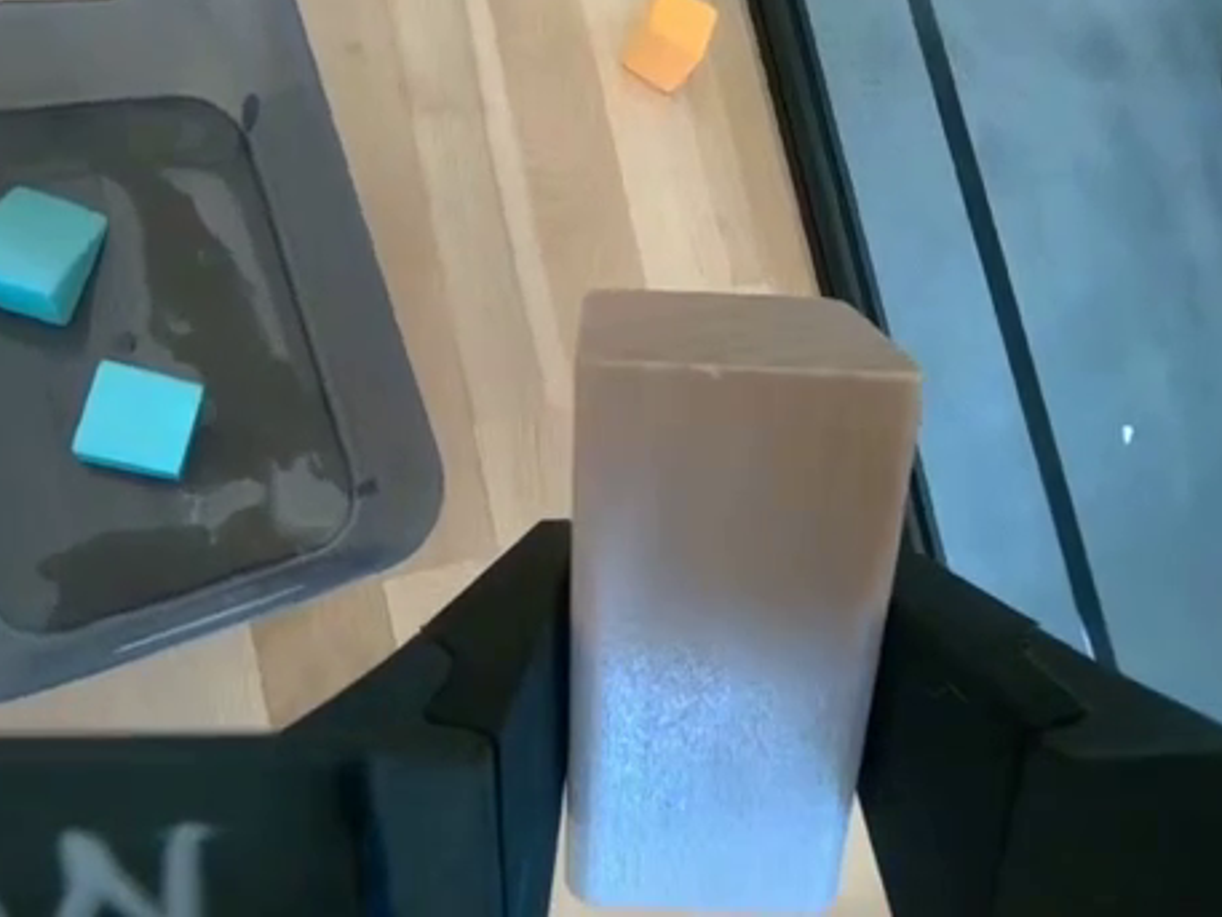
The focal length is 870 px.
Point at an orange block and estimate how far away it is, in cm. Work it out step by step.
Pixel: (669, 38)
Edge pixels: (643, 21), (701, 55)
Apparent size = sqrt((701 - 643)**2 + (55 - 21)**2) = 67 px
Actual size ~ 3.0 cm
Distance from the camera = focal length * actual size / apparent size = 870 * 3.0 / 67 = 39.0 cm
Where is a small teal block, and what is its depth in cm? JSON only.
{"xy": [22, 260], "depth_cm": 26.0}
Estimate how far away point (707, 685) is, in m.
0.081
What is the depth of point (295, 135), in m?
0.333
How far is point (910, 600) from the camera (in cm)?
8.3
